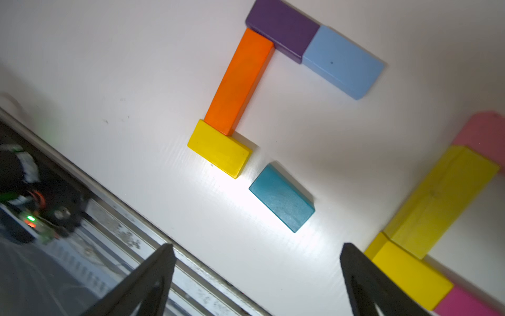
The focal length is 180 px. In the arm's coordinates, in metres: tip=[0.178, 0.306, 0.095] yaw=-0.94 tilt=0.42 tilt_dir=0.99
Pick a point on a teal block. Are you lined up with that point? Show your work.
Teal block: at (281, 198)
Going straight down, the gripper lands at: (267, 207)
Offset right in the picture ≈ 0.014 m
Offset up in the picture ≈ 0.009 m
Picture right, in the arm's axes = (cos(yaw), sin(yaw)) = (cos(-0.94), sin(-0.94)) = (0.590, -0.808)
Picture up, in the arm's axes = (-sin(yaw), cos(yaw)) = (0.808, 0.590)
Move = offset right × picture right + offset up × picture up = 0.014 × (0.590, -0.808) + 0.009 × (0.808, 0.590) = (0.016, -0.006) m
New position = tip + move = (0.178, 0.306) + (0.016, -0.006) = (0.194, 0.300) m
Distance to move = √(0.016² + (-0.006)²) = 0.017 m
Lined up (within 0.02 m)? 0.017 < 0.02, so yes
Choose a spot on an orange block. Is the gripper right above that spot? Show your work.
Orange block: at (238, 82)
Going straight down, the gripper lands at: (267, 207)
Offset right in the picture ≈ -0.028 m
Offset up in the picture ≈ 0.111 m
Picture right, in the arm's axes = (cos(yaw), sin(yaw)) = (cos(-0.94), sin(-0.94)) = (0.590, -0.808)
Picture up, in the arm's axes = (-sin(yaw), cos(yaw)) = (0.808, 0.590)
Move = offset right × picture right + offset up × picture up = -0.028 × (0.590, -0.808) + 0.111 × (0.808, 0.590) = (0.073, 0.088) m
New position = tip + move = (0.178, 0.306) + (0.073, 0.088) = (0.251, 0.394) m
Distance to move = √(0.073² + 0.088²) = 0.114 m
Lined up (within 0.02 m)? 0.114 ≥ 0.02, so no
